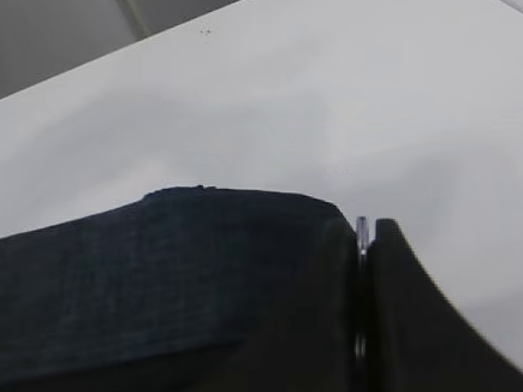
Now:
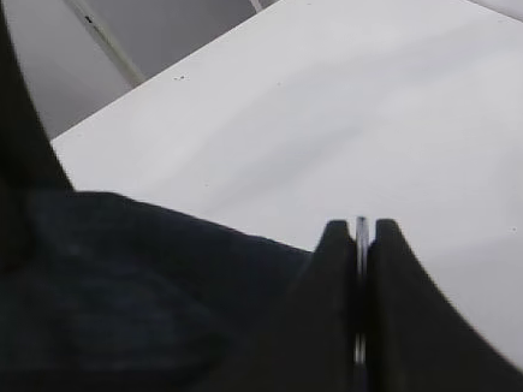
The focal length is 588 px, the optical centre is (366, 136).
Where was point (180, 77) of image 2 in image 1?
[202, 32]
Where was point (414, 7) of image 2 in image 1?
[452, 2]
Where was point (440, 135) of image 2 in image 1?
[476, 132]
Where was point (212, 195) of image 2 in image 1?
[235, 155]
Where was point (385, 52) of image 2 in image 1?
[421, 42]
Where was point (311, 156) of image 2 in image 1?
[341, 133]
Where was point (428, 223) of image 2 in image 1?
[461, 216]
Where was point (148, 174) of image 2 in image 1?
[166, 125]
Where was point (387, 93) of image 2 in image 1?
[422, 82]
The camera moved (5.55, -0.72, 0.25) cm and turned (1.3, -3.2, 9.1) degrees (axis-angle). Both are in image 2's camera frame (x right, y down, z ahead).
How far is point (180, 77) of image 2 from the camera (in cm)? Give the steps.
In image 1: (202, 32)
Lens distortion: small
Corrected for the turn = (202, 32) rotated by (-1.3, 3.2, -9.1) degrees = (224, 71)
Shift in x = 224 - 180 = 44 px
Pixels from centre = 224 - 366 = -142 px
Depth = (focal length * move right - pixels from centre * move ahead) / shift = (588 * 5.55 - (-142) * 0.25) / 44 = (3263.4 - (-35.5)) / 44 = 3298.9 / 44 = 75.0 cm
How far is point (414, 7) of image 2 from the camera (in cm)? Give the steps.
In image 1: (452, 2)
Lens distortion: small
Corrected for the turn = (452, 2) rotated by (-1.3, 3.2, -9.1) degrees = (464, 0)
Shift in x = 464 - 414 = 50 px
Pixels from centre = 464 - 366 = 98 px
Depth = (focal length * move right - pixels from centre * move ahead) / shift = (588 * 5.55 - 98 * 0.25) / 50 = (3263.4 - 24.5) / 50 = 3238.9 / 50 = 64.8 cm
